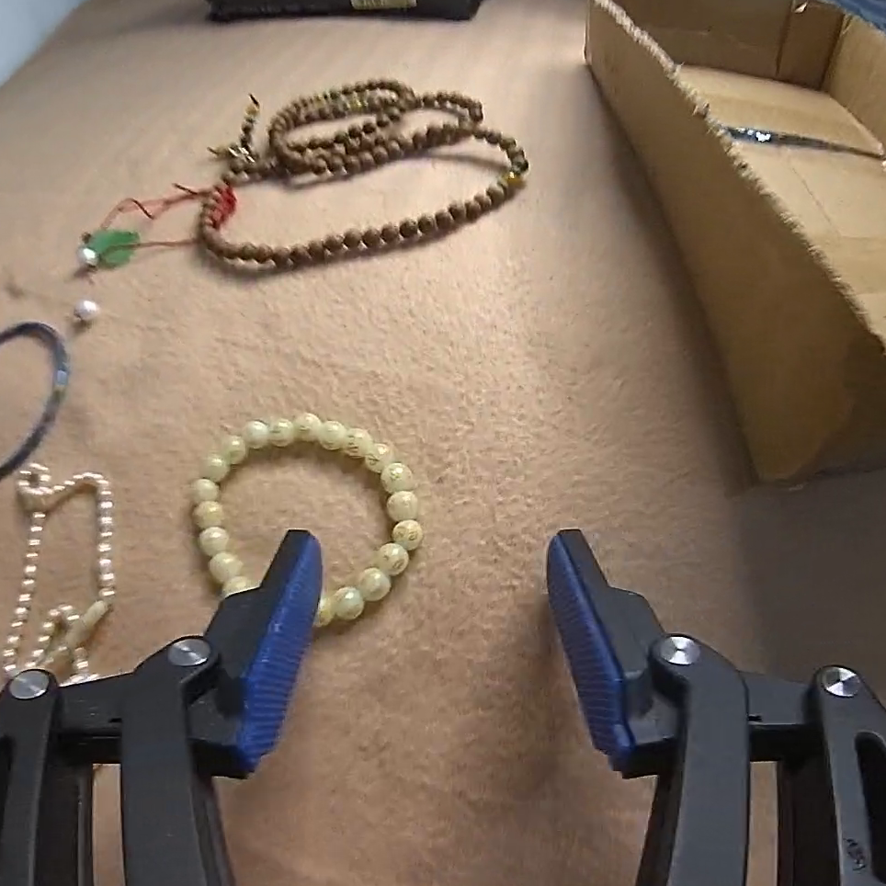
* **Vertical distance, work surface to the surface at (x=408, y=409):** 0 millimeters
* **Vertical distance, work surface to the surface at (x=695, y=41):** 18 millimeters
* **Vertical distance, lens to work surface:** 135 millimeters
